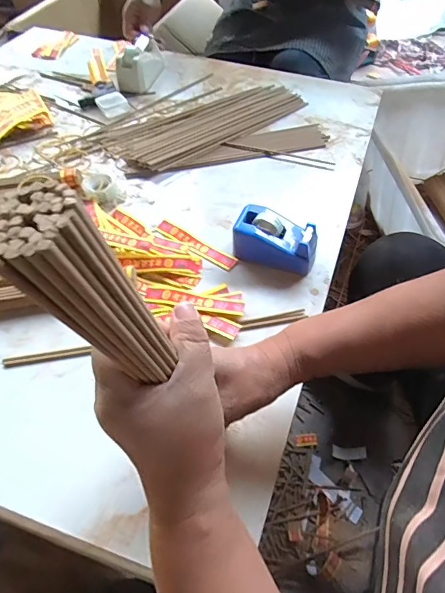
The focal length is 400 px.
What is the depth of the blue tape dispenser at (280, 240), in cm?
49.8
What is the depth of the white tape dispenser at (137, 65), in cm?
76.9
